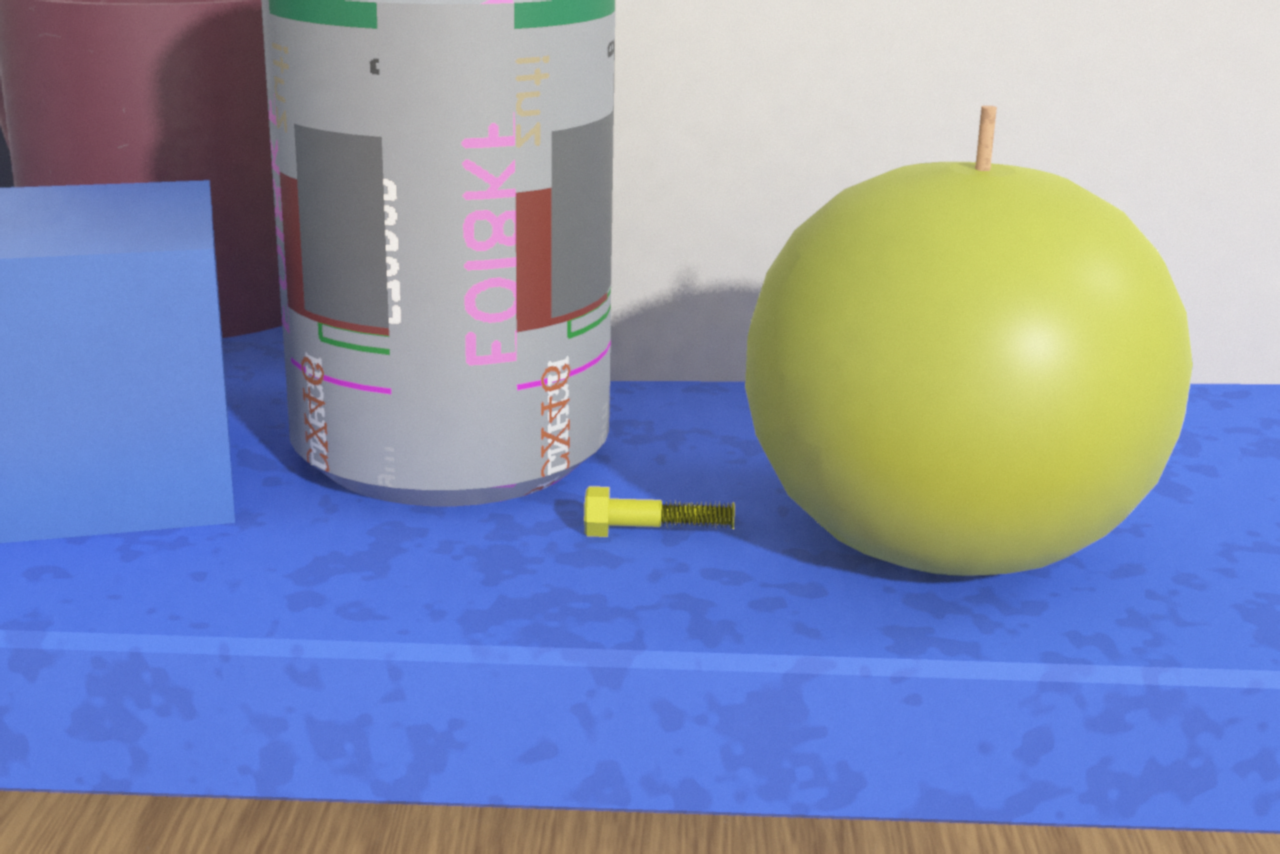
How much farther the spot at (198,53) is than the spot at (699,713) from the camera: 10.8 cm.
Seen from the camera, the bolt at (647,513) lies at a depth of 28.6 cm.
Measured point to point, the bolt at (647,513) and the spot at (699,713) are 4.6 cm apart.
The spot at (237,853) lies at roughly 154.3 cm from the camera.
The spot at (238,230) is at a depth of 37.9 cm.
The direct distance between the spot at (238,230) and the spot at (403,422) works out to 11.5 cm.
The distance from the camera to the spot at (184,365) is 27.7 cm.
